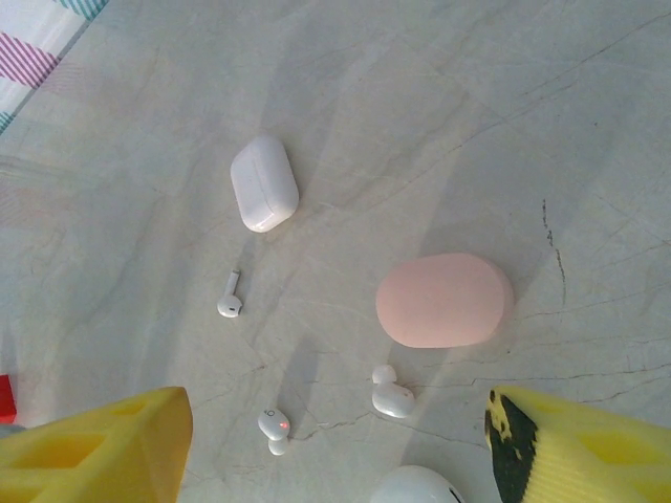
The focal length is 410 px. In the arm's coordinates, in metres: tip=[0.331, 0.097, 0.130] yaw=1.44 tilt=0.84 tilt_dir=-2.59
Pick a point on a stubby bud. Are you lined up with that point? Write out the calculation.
Stubby bud: at (392, 397)
Spot straight below the gripper: (486, 361)
Error right in the picture: about -0.043 m
Error up in the picture: about -0.019 m
Picture right, in the arm's axes = (cos(yaw), sin(yaw)) = (cos(1.44), sin(1.44)) = (0.130, 0.991)
Picture up, in the arm's axes = (-sin(yaw), cos(yaw)) = (-0.991, 0.130)
Move = error right * picture right + error up * picture up = -0.043 * (0.130, 0.991) + (-0.019) * (-0.991, 0.130) = (0.013, -0.045) m
New position = tip + move = (0.331, 0.097) + (0.013, -0.045) = (0.344, 0.052) m
Length of the move = sqrt(0.013^2 + (-0.045)^2) = 0.047 m
Lined up (within 0.02 m)? 0.047 >= 0.02, so no
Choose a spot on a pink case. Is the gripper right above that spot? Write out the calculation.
Pink case: at (446, 299)
Spot straight below the gripper: (486, 361)
Error right in the picture: about -0.008 m
Error up in the picture: about 0.028 m
Picture right, in the arm's axes = (cos(yaw), sin(yaw)) = (cos(1.44), sin(1.44)) = (0.130, 0.991)
Picture up, in the arm's axes = (-sin(yaw), cos(yaw)) = (-0.991, 0.130)
Move = error right * picture right + error up * picture up = -0.008 * (0.130, 0.991) + 0.028 * (-0.991, 0.130) = (-0.029, -0.004) m
New position = tip + move = (0.331, 0.097) + (-0.029, -0.004) = (0.302, 0.093) m
Length of the move = sqrt((-0.029)^2 + (-0.004)^2) = 0.029 m
Lined up (within 0.02 m)? 0.029 >= 0.02, so no
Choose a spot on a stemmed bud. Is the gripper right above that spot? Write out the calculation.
Stemmed bud: at (230, 299)
Spot straight below the gripper: (486, 361)
Error right in the picture: about -0.167 m
Error up in the picture: about 0.035 m
Picture right, in the arm's axes = (cos(yaw), sin(yaw)) = (cos(1.44), sin(1.44)) = (0.130, 0.991)
Picture up, in the arm's axes = (-sin(yaw), cos(yaw)) = (-0.991, 0.130)
Move = error right * picture right + error up * picture up = -0.167 * (0.130, 0.991) + 0.035 * (-0.991, 0.130) = (-0.056, -0.161) m
New position = tip + move = (0.331, 0.097) + (-0.056, -0.161) = (0.275, -0.064) m
Length of the move = sqrt((-0.056)^2 + (-0.161)^2) = 0.170 m
Lined up (within 0.02 m)? 0.170 >= 0.02, so no
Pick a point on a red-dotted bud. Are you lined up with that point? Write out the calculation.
Red-dotted bud: at (275, 429)
Spot straight below the gripper: (486, 361)
Error right in the picture: about -0.123 m
Error up in the picture: about -0.044 m
Picture right, in the arm's axes = (cos(yaw), sin(yaw)) = (cos(1.44), sin(1.44)) = (0.130, 0.991)
Picture up, in the arm's axes = (-sin(yaw), cos(yaw)) = (-0.991, 0.130)
Move = error right * picture right + error up * picture up = -0.123 * (0.130, 0.991) + (-0.044) * (-0.991, 0.130) = (0.028, -0.128) m
New position = tip + move = (0.331, 0.097) + (0.028, -0.128) = (0.359, -0.031) m
Length of the move = sqrt(0.028^2 + (-0.128)^2) = 0.131 m
Lined up (within 0.02 m)? 0.131 >= 0.02, so no
